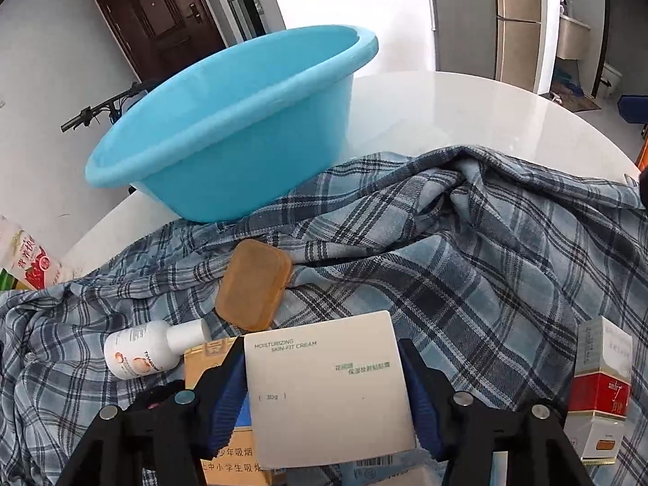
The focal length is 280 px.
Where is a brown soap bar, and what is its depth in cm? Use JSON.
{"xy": [257, 275], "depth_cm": 18.1}
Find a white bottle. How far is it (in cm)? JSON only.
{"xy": [153, 347], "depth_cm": 16.4}
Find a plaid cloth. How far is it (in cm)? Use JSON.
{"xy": [487, 255], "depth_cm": 15.9}
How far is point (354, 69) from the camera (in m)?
0.14
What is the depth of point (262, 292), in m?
0.18
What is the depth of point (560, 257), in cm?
15.2
